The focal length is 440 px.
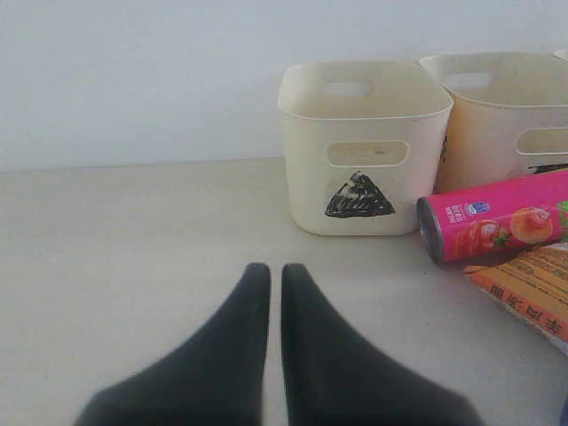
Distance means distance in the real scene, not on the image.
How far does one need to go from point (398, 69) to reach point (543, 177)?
0.264 m

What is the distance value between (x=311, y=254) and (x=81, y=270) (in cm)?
24.2

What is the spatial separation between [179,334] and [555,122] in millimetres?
395

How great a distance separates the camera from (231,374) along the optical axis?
63 mm

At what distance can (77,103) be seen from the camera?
63.8 centimetres

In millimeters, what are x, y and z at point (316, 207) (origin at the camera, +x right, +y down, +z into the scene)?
(37, 15, 469)

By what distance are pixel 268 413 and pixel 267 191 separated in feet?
1.090

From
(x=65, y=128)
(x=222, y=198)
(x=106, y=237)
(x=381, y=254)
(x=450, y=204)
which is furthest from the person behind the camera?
(x=65, y=128)

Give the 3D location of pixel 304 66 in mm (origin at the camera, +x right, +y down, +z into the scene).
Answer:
(32, -178, 612)

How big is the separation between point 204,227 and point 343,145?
0.196 meters

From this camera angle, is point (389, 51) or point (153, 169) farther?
point (153, 169)

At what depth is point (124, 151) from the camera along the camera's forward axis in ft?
2.232

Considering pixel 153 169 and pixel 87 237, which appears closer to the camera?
pixel 87 237

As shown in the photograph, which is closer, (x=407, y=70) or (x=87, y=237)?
(x=87, y=237)

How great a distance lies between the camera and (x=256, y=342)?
0.076 m

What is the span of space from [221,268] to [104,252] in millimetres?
139

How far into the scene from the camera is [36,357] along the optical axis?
0.360 m

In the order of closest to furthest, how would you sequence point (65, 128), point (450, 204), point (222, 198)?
point (450, 204) < point (222, 198) < point (65, 128)

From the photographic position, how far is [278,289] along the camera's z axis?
0.105 meters

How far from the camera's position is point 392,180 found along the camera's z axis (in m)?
0.444

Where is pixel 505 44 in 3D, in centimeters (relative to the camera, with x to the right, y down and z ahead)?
(31.7, -21.1, 62.7)

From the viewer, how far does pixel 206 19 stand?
1.930ft

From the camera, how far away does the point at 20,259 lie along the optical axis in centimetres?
48.0
